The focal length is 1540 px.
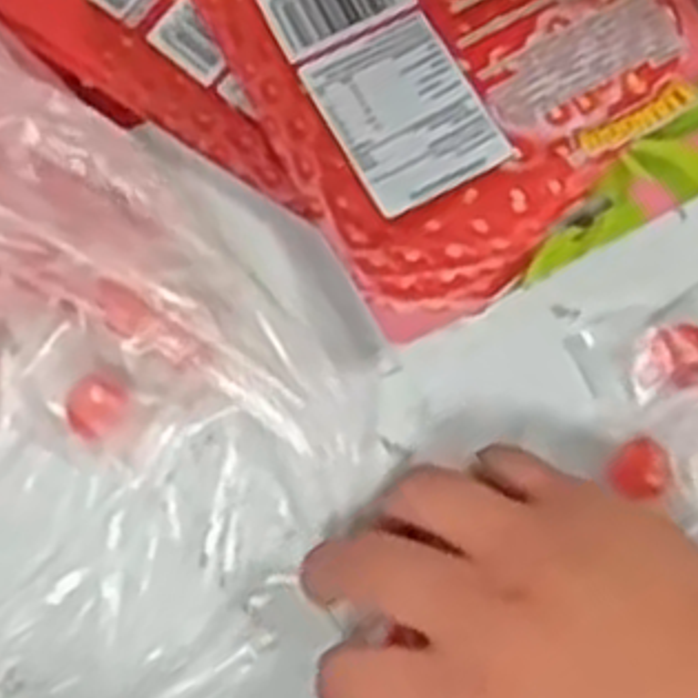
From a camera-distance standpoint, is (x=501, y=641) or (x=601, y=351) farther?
(x=601, y=351)

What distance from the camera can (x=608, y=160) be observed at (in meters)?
0.512

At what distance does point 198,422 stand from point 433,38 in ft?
0.511

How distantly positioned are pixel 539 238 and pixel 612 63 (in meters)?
0.072

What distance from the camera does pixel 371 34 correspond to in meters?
0.542

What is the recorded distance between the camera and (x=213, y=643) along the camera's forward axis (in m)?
0.502

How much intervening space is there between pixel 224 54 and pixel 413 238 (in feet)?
0.316

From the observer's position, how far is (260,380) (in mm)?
499

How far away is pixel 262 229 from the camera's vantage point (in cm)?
53.4

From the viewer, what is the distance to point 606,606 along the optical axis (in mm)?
438

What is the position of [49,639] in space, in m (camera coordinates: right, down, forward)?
(-0.094, 0.091, 0.507)

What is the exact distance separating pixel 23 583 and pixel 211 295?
11.1 cm

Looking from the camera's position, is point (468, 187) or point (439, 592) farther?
point (468, 187)

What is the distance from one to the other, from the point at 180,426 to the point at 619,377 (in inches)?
5.77

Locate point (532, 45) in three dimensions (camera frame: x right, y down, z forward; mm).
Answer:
(64, -107, 533)

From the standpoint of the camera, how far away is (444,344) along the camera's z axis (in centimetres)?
51.9

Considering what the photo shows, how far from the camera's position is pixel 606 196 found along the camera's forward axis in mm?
511

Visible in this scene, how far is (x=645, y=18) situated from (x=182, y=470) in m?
0.223

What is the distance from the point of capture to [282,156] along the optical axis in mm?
530

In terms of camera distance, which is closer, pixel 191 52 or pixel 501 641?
pixel 501 641

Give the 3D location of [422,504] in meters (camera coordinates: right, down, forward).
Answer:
(0.022, 0.046, 0.466)
